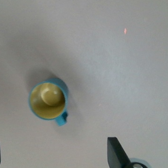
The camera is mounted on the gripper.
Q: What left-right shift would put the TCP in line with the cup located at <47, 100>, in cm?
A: 3 cm left
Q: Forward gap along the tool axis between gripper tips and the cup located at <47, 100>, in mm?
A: 304 mm
